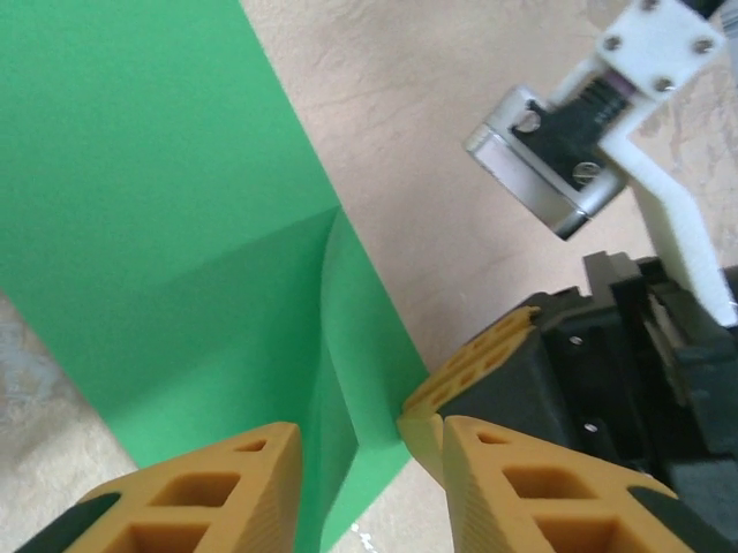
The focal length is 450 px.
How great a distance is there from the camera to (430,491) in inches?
7.14

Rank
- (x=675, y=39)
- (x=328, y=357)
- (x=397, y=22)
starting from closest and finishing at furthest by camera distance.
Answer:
(x=675, y=39)
(x=328, y=357)
(x=397, y=22)

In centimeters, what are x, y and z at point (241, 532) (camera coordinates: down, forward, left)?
(3.2, 5.5, 1.5)

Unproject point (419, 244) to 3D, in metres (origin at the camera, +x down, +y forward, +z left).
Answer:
(-0.012, 0.185, -0.022)

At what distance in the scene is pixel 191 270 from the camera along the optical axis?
133 mm

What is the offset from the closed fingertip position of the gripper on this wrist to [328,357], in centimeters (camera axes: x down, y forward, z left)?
(-0.5, 6.4, 1.4)

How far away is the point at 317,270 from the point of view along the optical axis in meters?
0.16

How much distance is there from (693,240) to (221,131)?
135 millimetres

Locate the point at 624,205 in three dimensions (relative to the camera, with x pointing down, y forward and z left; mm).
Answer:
(-44, 288, -168)

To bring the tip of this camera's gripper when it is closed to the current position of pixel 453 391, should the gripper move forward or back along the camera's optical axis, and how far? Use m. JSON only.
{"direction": "forward", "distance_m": 0.048}

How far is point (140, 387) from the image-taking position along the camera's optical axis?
4.84 inches

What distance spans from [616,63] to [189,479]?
130 mm

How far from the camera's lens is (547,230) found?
237 millimetres

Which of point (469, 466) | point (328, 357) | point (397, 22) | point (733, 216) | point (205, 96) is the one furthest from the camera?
point (733, 216)

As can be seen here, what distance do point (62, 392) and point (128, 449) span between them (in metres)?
0.02

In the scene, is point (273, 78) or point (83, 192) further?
point (273, 78)

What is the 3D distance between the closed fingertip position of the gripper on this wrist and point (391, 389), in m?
0.08

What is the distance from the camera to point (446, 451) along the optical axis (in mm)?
87

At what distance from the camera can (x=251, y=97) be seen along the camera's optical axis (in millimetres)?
146

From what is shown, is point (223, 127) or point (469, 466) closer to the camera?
point (469, 466)

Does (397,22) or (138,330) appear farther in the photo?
(397,22)

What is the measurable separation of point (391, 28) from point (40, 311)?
16.0 cm

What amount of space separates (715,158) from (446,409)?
407mm

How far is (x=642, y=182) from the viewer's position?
11.0 cm

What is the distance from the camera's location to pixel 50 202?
0.372ft

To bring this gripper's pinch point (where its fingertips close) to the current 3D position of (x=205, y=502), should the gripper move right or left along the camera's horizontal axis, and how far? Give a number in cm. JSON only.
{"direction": "left", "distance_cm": 2.7}
